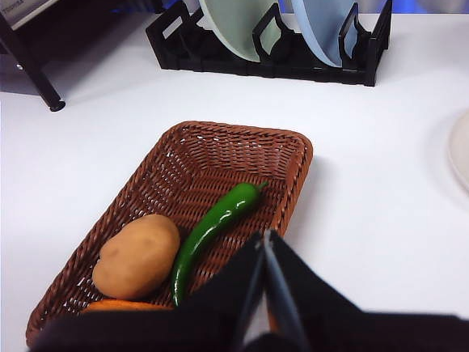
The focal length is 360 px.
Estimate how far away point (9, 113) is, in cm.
69.6
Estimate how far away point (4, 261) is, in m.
0.449
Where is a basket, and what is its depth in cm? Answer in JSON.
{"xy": [198, 160], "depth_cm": 48.3}
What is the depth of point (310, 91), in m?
0.586
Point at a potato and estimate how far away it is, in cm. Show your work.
Location: (133, 265)
Edges: (117, 233), (160, 284)
Size in the image = sqrt((160 - 117)**2 + (284 - 233)**2) = 67 px
Physical size ~ 6.5 cm
Distance = focal length * physical size / size in the image = 360 * 6.5 / 67 = 34.9 cm
